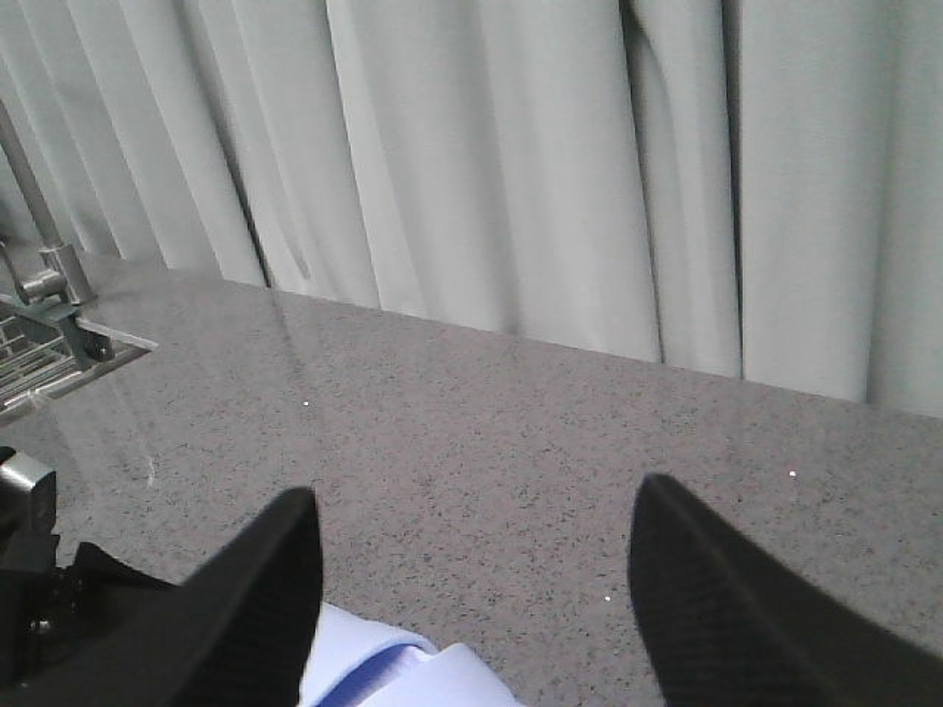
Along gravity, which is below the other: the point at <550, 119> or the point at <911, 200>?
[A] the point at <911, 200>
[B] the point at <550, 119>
[A]
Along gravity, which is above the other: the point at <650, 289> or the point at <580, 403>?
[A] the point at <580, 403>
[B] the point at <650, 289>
[B]
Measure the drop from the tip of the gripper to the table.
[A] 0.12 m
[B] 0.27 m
[B]
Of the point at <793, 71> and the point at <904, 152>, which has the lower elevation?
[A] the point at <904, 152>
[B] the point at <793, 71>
[A]
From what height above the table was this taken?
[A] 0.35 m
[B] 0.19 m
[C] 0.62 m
[A]
